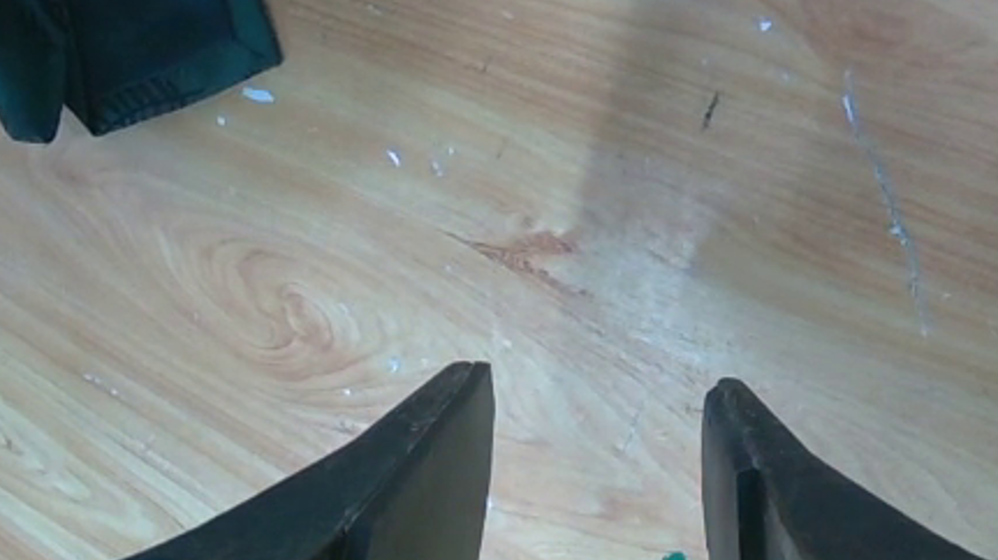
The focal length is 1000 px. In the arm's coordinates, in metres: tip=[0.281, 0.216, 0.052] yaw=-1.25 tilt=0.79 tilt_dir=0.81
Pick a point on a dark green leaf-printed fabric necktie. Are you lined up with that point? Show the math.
Dark green leaf-printed fabric necktie: at (112, 21)
Where the gripper would land if it went straight down: (688, 330)
Error right in the picture ≈ -0.135 m
Error up in the picture ≈ 0.060 m
Picture right, in the arm's axes = (cos(yaw), sin(yaw)) = (cos(-1.25), sin(-1.25)) = (0.315, -0.949)
Picture up, in the arm's axes = (-sin(yaw), cos(yaw)) = (0.949, 0.315)
Move = error right × picture right + error up × picture up = -0.135 × (0.315, -0.949) + 0.060 × (0.949, 0.315) = (0.014, 0.147) m
Goal = tip + move = (0.281, 0.216) + (0.014, 0.147) = (0.295, 0.363) m
Distance to move = √(0.014² + 0.147²) = 0.148 m
Lined up (within 0.02 m)? 0.148 ≥ 0.02, so no
